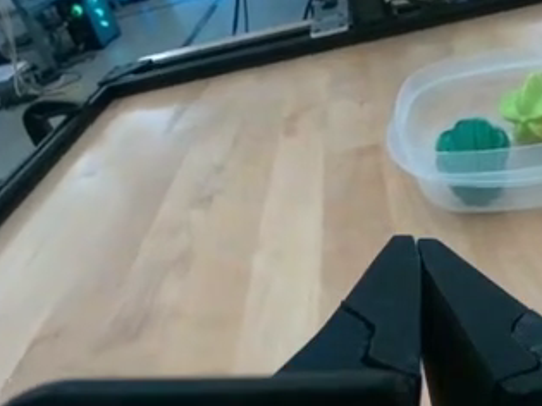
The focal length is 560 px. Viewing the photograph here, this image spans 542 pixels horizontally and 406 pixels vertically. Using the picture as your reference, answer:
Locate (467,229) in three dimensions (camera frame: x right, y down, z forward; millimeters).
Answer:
(124, 17, 338)

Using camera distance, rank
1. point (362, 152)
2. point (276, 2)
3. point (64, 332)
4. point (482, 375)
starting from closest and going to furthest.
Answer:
point (482, 375) < point (64, 332) < point (362, 152) < point (276, 2)

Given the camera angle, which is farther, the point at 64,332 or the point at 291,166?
the point at 291,166

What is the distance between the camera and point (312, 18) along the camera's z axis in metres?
0.766

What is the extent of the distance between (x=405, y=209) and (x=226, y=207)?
149 mm

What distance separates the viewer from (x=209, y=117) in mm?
634

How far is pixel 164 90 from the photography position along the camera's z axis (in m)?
0.756

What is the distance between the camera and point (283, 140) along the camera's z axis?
0.526 metres

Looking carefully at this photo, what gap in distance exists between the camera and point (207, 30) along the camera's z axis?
383.0cm

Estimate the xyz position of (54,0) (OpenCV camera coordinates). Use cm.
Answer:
(-149.2, -142.2, 412.6)

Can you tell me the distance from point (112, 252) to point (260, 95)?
27.3 centimetres

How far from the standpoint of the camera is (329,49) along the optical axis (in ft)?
2.334

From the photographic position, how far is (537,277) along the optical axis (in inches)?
11.22

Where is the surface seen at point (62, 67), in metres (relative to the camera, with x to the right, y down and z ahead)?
(-1.424, -0.950, 4.135)

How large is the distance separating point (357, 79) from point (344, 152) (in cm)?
16.0

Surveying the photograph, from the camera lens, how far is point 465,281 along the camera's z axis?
0.270 feet

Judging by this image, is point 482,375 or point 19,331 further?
point 19,331

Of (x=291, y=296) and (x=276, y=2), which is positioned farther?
(x=276, y=2)

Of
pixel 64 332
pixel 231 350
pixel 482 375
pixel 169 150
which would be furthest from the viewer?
pixel 169 150

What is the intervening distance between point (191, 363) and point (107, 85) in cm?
54.9

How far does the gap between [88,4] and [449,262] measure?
4.659 m

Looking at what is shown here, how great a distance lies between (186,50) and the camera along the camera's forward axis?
847 mm

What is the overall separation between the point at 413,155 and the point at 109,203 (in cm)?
29.2
